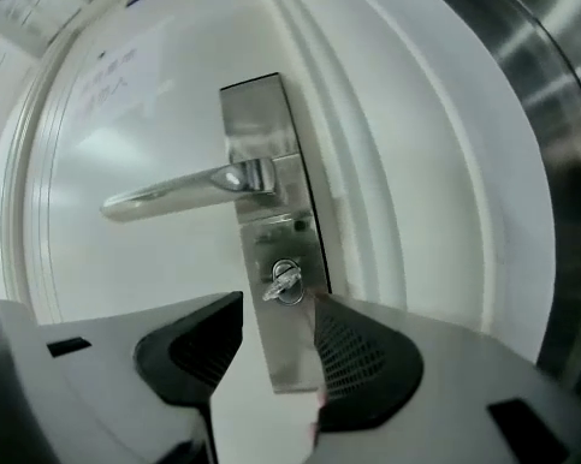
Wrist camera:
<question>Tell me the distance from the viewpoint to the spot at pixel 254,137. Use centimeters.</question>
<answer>15.1 centimeters.</answer>
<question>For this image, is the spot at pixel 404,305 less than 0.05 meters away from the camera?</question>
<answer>Nope.</answer>
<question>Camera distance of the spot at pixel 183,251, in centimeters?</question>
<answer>16.7 centimeters.</answer>
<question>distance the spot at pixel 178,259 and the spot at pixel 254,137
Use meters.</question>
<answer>0.144 meters.</answer>
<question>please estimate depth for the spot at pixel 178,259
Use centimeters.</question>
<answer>16.8 centimeters.</answer>
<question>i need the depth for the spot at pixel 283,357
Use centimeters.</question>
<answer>16.0 centimeters.</answer>
